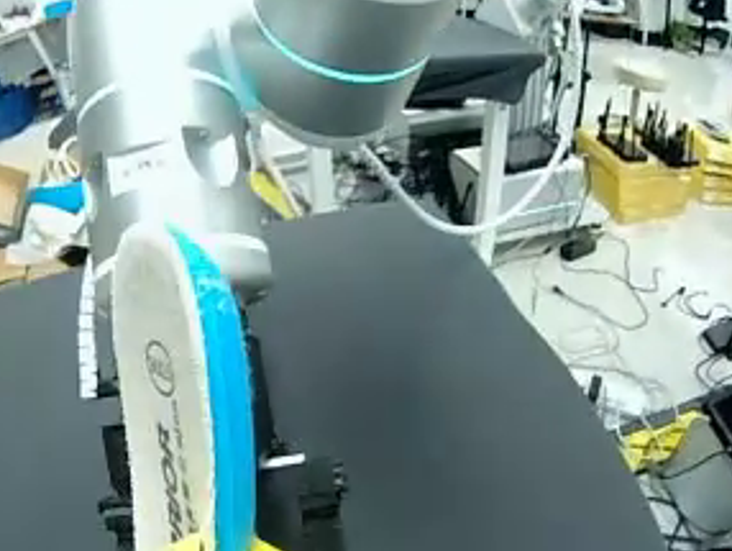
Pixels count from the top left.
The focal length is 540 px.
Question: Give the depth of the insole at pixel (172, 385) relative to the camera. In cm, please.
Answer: 11 cm.

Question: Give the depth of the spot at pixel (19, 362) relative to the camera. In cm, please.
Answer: 44 cm.

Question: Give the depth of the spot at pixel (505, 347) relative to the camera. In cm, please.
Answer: 46 cm.

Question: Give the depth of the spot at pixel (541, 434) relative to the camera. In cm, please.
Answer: 38 cm.

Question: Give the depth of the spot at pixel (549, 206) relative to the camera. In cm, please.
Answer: 179 cm.

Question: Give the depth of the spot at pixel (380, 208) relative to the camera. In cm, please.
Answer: 63 cm.

